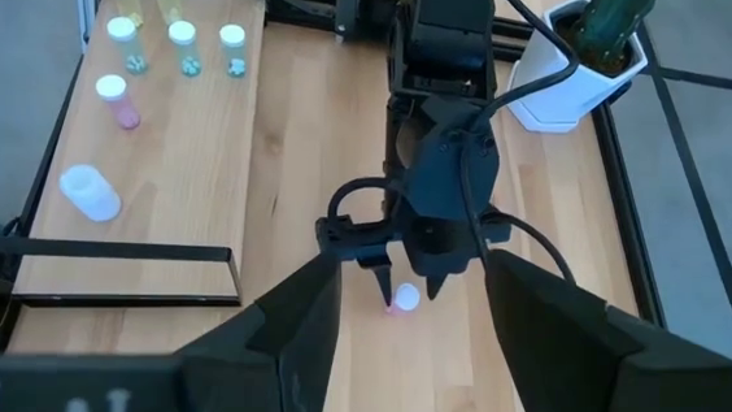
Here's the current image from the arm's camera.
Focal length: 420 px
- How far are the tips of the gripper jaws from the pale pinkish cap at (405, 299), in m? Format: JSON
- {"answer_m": 0.332}
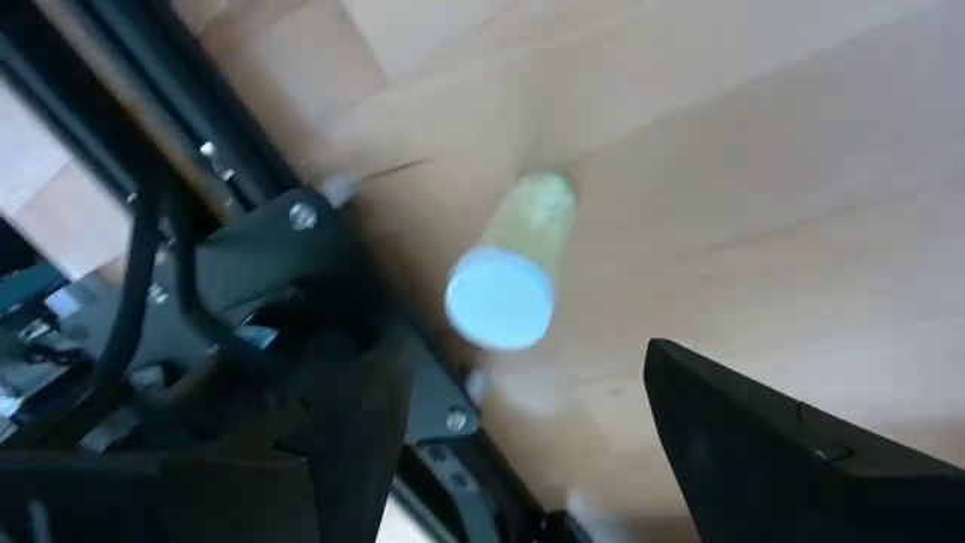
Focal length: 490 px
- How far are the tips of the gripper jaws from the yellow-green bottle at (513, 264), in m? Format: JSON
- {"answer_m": 0.024}
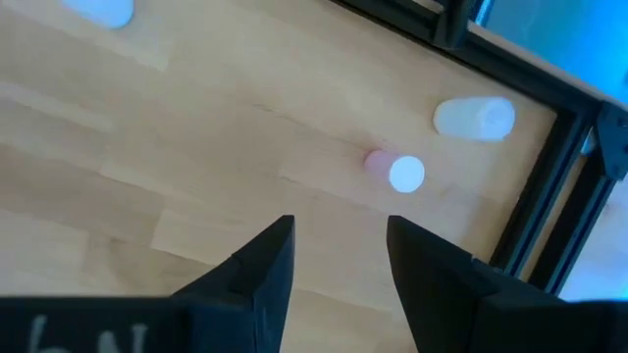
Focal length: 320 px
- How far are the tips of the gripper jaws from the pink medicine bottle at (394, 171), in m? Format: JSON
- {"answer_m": 0.132}
